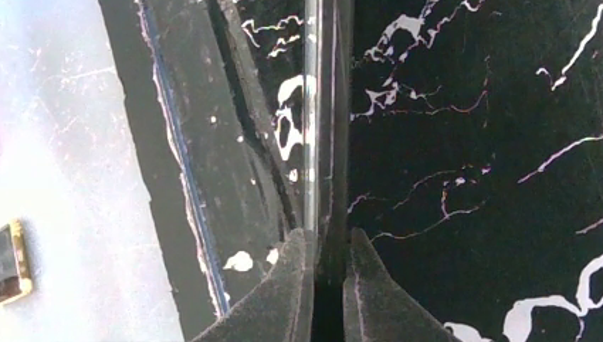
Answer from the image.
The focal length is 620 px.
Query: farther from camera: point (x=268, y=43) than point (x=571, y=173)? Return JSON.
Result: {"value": true}
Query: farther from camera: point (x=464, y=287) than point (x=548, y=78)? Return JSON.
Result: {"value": true}
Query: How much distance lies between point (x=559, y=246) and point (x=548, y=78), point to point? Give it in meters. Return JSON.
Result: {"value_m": 0.064}
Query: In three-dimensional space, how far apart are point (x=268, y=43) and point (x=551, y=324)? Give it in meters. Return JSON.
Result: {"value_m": 0.207}
